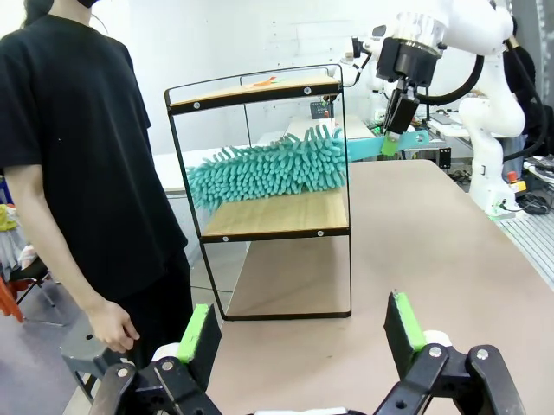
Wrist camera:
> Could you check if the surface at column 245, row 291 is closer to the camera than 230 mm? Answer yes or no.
No
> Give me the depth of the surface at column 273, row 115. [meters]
3.393 m
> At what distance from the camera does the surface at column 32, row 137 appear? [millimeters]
374 mm
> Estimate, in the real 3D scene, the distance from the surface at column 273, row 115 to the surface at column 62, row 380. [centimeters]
318.2 cm
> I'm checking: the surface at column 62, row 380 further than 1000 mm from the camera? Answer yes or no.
Yes
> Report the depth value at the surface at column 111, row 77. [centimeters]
53.7 cm
